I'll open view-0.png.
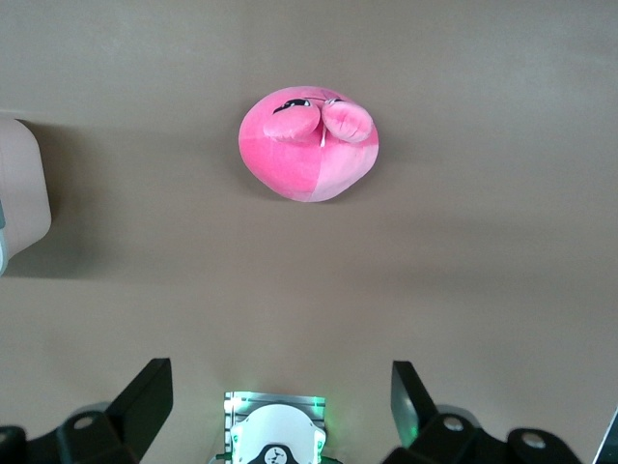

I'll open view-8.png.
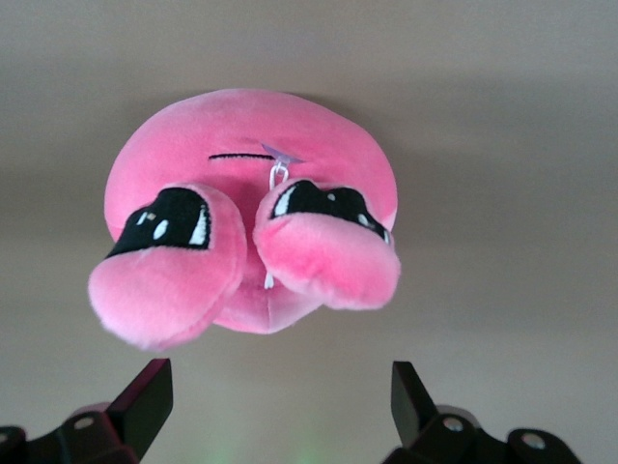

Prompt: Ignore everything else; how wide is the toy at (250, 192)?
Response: 6.7 inches

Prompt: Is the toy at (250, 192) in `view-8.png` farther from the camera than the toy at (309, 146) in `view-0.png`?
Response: No

